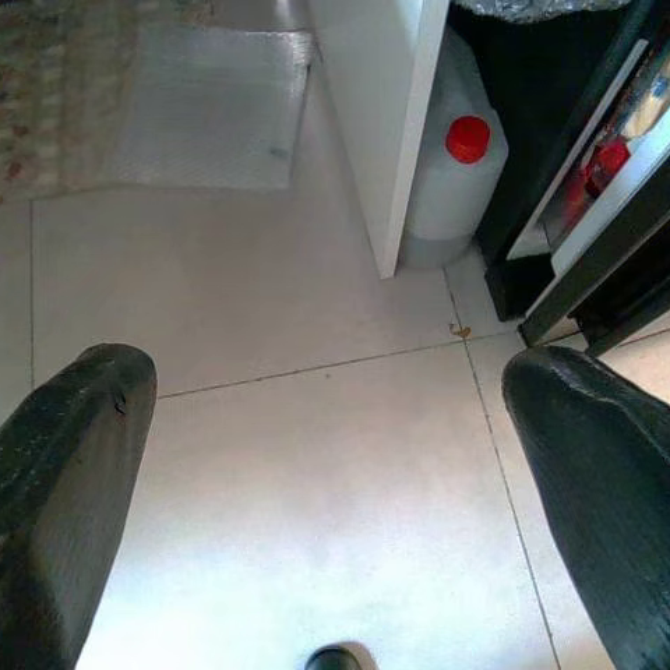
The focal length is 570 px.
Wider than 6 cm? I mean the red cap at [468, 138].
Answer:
no
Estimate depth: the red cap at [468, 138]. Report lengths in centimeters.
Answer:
In this image, the depth of the red cap at [468, 138] is roughly 54.0 cm.
